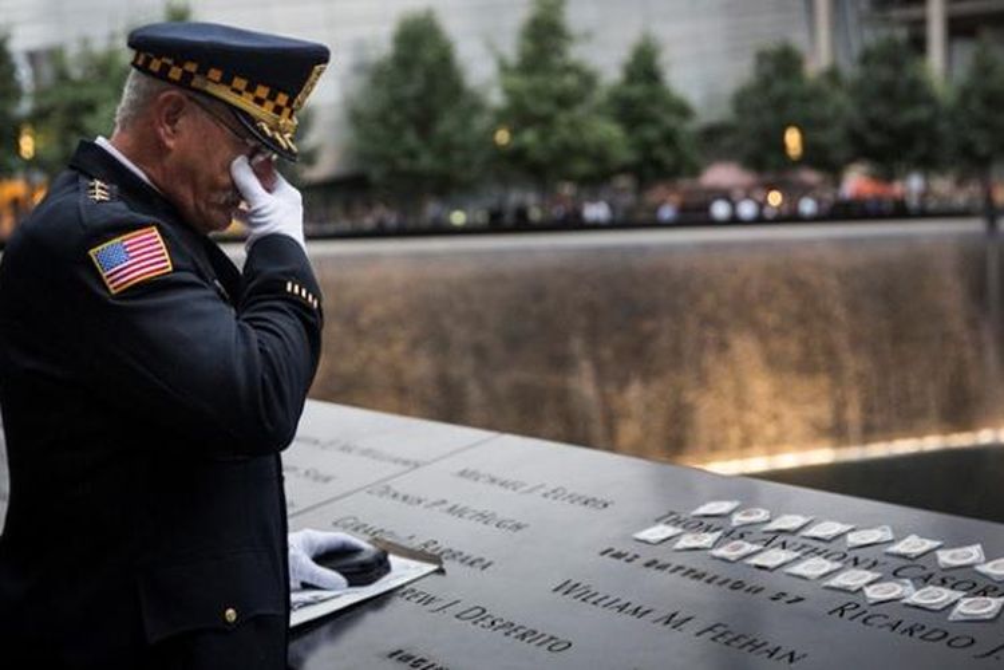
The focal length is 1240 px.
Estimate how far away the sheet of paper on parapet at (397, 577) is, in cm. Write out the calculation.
Opposite edges: (289, 621), (441, 560)
True span ~ 37.5 cm
Apparent span = sqrt((441 - 289)**2 + (621 - 560)**2) = 164 px
Distance from the camera = focal length * true span / apparent span = 1240 * 37.5 / 164 = 283.5 cm
